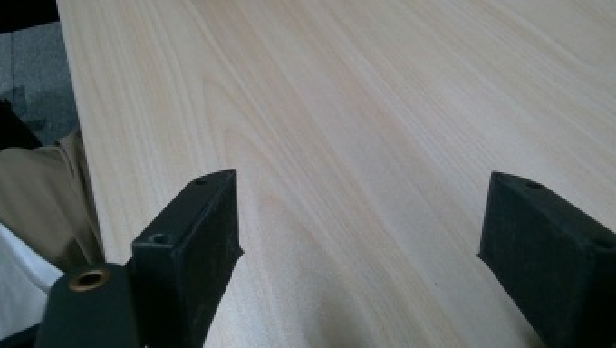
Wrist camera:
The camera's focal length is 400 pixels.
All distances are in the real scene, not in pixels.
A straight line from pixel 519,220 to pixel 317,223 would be 3.4in long.
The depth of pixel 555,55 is 7.2in.
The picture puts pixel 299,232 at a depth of 6.2in.
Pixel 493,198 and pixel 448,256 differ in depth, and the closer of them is pixel 493,198.
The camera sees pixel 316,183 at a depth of 6.6in.
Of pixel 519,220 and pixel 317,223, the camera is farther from pixel 317,223.
